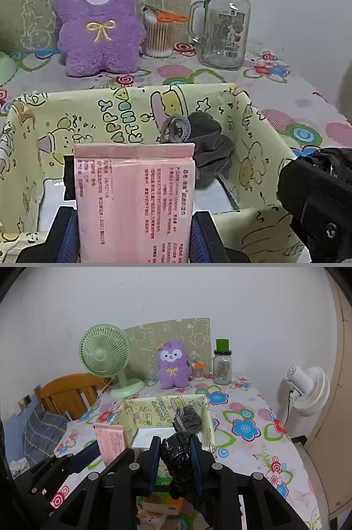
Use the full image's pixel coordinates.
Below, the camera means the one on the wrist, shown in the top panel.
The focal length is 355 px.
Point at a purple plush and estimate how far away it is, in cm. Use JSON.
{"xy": [96, 13], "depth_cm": 52.2}
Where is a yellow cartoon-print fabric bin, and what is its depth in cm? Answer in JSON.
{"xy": [7, 185], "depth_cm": 21.2}
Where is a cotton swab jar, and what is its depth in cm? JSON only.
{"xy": [159, 30], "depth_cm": 58.9}
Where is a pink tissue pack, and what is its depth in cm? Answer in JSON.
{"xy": [132, 231], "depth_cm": 11.3}
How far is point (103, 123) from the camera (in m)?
0.30
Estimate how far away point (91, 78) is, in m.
0.55
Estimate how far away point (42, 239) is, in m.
0.16
